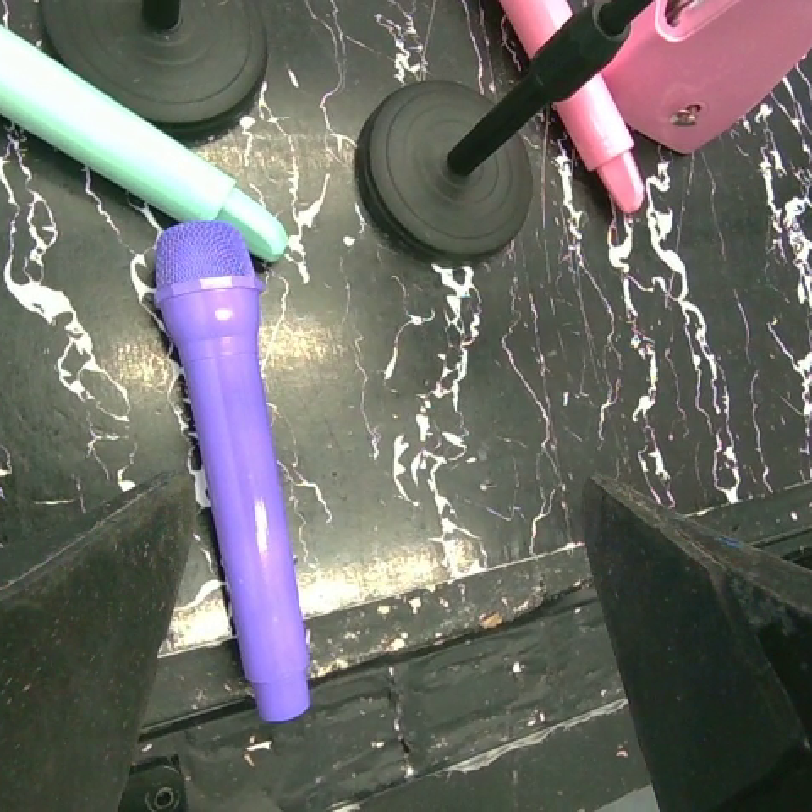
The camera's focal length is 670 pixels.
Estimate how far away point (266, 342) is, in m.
0.346
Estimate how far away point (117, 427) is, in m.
0.315
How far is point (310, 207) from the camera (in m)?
0.362
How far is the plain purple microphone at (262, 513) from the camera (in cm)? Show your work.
Real size ≈ 23.0 cm
Edges: (192, 221), (308, 704)
Apparent size = √((308 - 192)² + (704 - 221)²) = 497 px
Depth = focal length × real size / apparent size = 670 × 23.0 / 497 = 31.0 cm
